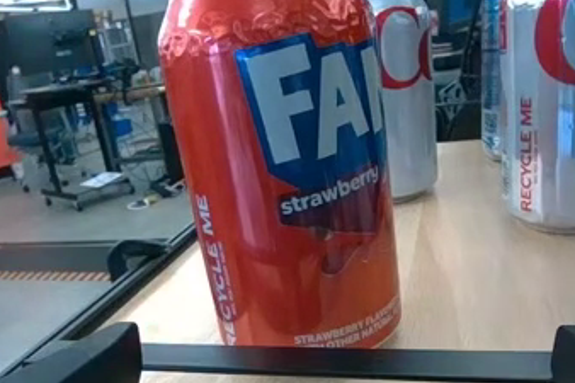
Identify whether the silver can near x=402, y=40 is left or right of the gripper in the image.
Right

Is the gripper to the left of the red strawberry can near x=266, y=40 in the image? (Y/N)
N

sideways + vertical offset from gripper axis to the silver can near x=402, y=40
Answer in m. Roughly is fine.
Right by 0.05 meters; up by 0.06 meters

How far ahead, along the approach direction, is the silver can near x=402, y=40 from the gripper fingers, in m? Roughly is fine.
0.27 meters

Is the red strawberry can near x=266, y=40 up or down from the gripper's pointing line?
Up

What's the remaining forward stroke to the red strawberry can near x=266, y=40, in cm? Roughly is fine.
8 centimeters

